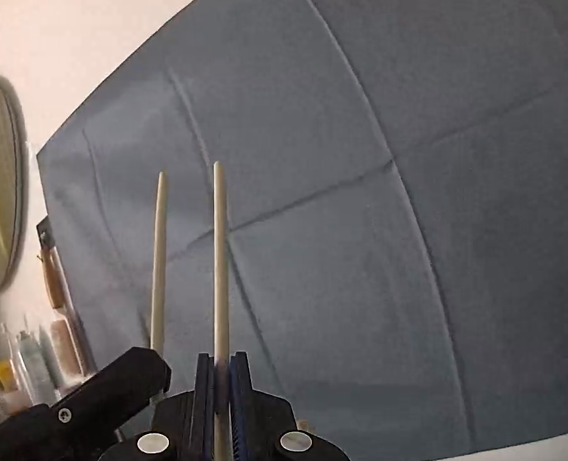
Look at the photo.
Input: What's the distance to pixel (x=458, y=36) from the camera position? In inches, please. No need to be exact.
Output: around 12in
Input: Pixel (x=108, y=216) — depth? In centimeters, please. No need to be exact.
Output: around 56cm
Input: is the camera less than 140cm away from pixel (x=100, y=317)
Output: yes
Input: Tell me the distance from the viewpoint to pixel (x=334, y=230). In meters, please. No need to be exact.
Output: around 0.39m
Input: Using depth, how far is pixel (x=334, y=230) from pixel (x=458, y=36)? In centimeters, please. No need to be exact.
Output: around 23cm
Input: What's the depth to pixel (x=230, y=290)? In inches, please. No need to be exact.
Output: around 18in
